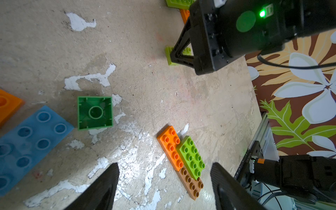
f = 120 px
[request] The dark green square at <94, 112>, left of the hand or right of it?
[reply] Measured against the claw, the dark green square at <94, 112> lies left.
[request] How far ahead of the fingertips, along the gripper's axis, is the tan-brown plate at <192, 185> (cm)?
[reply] In the pointing direction, the distance still to close between the jaws and the tan-brown plate at <192, 185> is 5.9 cm.
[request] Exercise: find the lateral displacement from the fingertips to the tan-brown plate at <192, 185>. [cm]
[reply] The horizontal offset in the image from the tool tip to the tan-brown plate at <192, 185> is 4.6 cm right.
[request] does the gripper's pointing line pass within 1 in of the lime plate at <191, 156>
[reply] no
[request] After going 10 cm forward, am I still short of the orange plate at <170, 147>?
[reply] no
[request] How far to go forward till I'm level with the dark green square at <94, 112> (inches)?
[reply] The gripper's remaining advance to be level with the dark green square at <94, 112> is 1.8 in.
